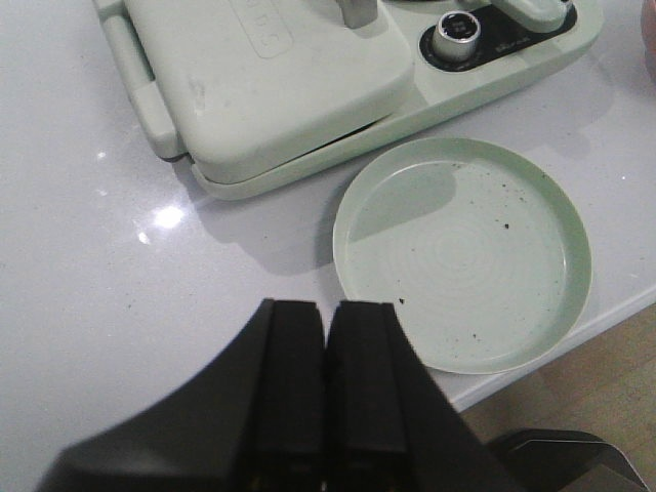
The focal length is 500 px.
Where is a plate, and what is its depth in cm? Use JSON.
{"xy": [454, 231], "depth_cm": 38.7}
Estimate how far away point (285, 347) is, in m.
0.096
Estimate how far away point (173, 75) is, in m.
0.340
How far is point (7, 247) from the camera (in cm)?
39.1
